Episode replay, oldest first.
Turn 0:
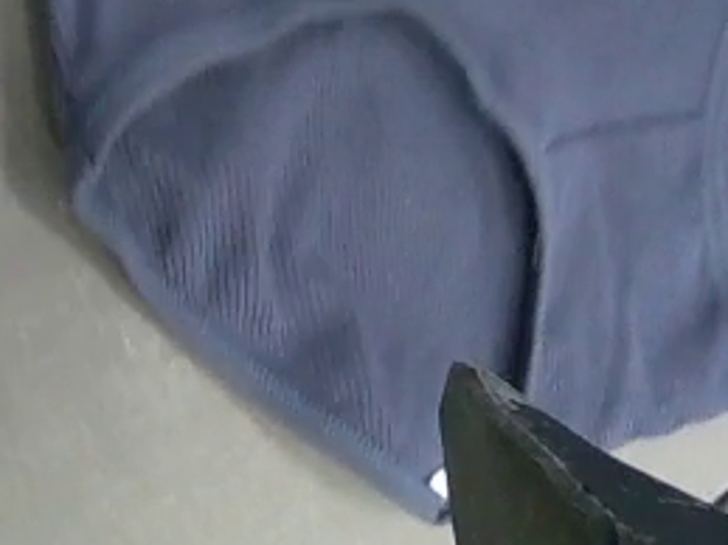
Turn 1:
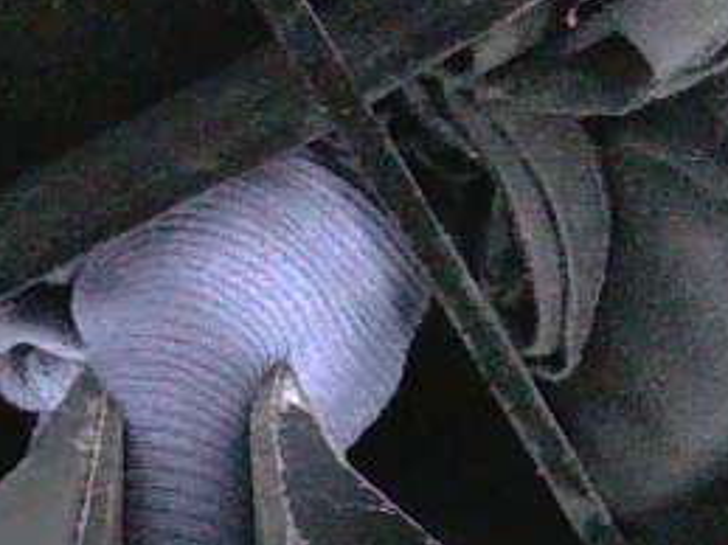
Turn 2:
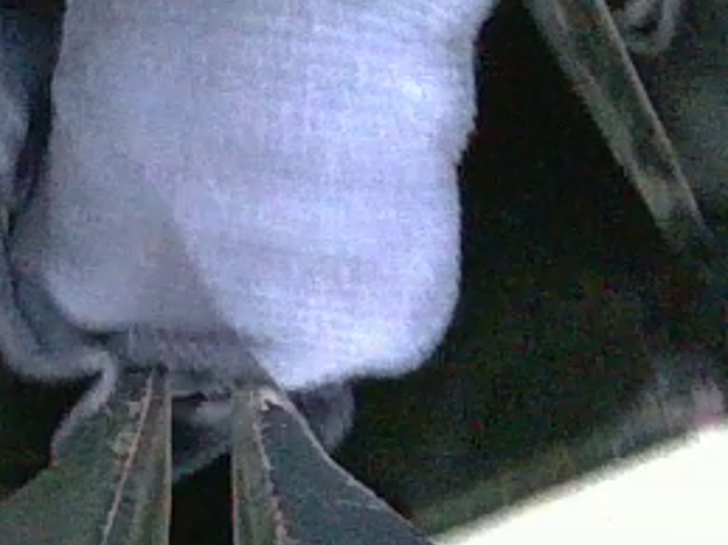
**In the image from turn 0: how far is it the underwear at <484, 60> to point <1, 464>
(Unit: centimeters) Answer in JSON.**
{"answer_cm": 14.5}

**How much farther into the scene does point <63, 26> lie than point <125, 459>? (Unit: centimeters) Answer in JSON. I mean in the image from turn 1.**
{"answer_cm": 5.5}

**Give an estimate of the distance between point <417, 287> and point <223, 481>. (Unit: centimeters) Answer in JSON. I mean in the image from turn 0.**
{"answer_cm": 6.5}

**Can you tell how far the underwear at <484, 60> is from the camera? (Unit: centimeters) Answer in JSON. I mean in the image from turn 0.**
{"answer_cm": 26.7}

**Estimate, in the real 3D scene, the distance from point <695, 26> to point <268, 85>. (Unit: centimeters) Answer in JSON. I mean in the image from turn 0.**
{"answer_cm": 13.3}

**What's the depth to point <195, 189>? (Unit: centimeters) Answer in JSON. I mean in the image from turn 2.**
{"answer_cm": 11.9}

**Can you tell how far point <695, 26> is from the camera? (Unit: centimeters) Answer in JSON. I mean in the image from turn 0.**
{"answer_cm": 30.7}

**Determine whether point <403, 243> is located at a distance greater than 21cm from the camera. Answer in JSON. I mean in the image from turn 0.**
{"answer": true}

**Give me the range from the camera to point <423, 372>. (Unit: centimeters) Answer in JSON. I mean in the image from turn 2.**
{"answer_cm": 14.8}

